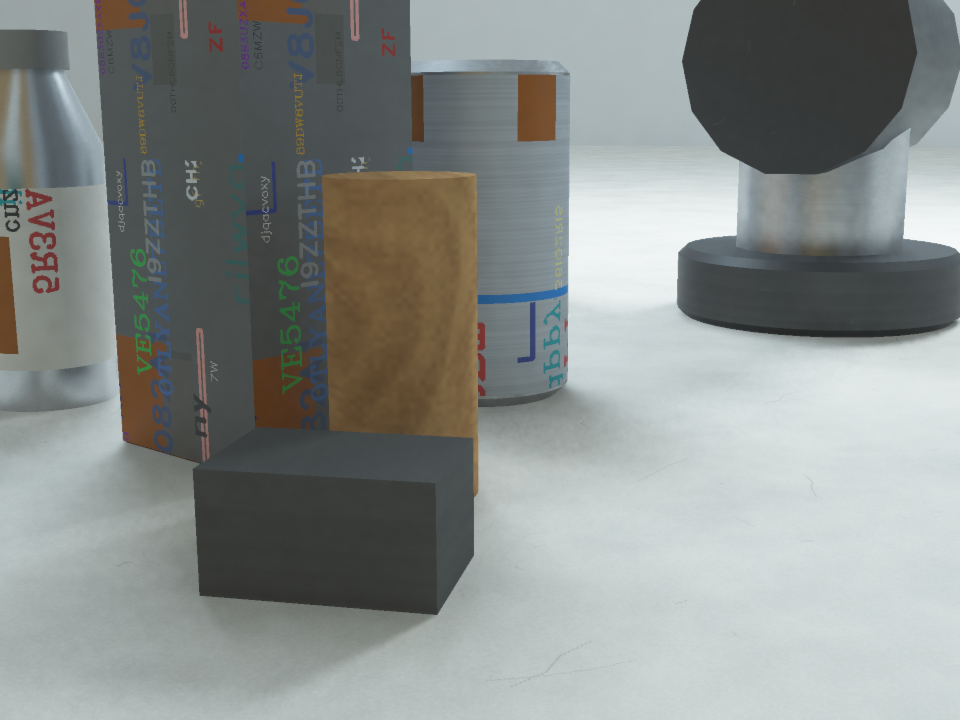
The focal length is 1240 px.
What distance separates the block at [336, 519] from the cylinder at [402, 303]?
Going straight from the block at [336, 519] to the cylinder at [402, 303] covers 2.9 inches.
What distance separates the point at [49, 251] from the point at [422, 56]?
Going straight from the point at [49, 251] to the point at [422, 56] covers 126.9 inches.
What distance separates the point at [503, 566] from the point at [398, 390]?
Going straight from the point at [503, 566] to the point at [398, 390] covers 2.3 inches.
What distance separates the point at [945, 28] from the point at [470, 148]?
Going straight from the point at [945, 28] to the point at [470, 148] covers 12.2 inches.
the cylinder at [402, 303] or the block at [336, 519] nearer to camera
Of the cylinder at [402, 303] and the block at [336, 519], the lower depth value goes to the block.
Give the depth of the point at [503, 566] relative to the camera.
The point at [503, 566] appears at a camera distance of 11.6 inches.
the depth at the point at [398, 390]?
The point at [398, 390] is at a depth of 12.8 inches.
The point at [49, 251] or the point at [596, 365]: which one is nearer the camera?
Between the point at [49, 251] and the point at [596, 365], the lens is nearest to the point at [49, 251].
